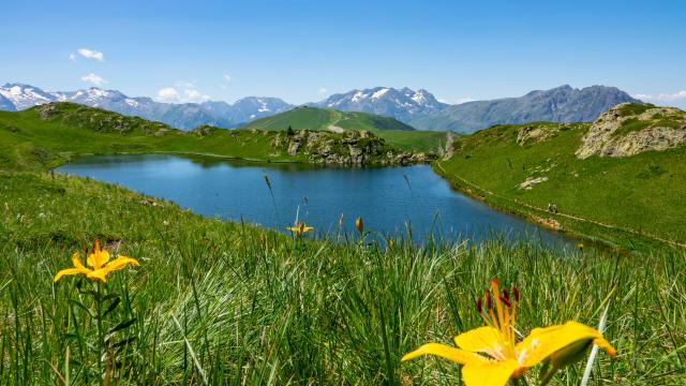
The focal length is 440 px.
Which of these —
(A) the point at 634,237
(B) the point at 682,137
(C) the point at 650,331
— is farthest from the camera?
(B) the point at 682,137

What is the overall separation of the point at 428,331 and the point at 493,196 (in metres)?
73.9

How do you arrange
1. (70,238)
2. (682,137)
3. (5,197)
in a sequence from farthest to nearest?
1. (682,137)
2. (5,197)
3. (70,238)

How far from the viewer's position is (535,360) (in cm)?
106

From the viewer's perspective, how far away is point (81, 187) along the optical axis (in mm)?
27000

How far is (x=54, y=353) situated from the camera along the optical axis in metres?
2.64

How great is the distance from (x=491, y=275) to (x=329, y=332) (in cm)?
223

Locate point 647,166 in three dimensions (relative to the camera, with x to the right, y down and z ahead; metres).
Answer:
(42.19, -3.63, 60.69)

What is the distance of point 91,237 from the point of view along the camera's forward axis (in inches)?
605

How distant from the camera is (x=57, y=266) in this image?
5.08 metres

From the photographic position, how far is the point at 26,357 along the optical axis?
1978mm

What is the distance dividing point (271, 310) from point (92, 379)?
121 cm

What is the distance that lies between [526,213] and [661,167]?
1899 cm

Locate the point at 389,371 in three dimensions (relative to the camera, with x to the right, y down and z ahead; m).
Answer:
(0.22, 0.84, 2.07)

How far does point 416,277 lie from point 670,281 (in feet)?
10.3

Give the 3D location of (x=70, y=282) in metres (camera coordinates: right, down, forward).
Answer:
(-2.46, 0.81, 3.96)

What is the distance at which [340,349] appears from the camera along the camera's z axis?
122 inches

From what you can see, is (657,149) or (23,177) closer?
(23,177)

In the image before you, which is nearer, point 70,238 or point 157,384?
point 157,384

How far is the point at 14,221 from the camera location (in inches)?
542

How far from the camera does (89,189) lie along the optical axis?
88.2ft

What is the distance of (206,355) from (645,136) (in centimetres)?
7823
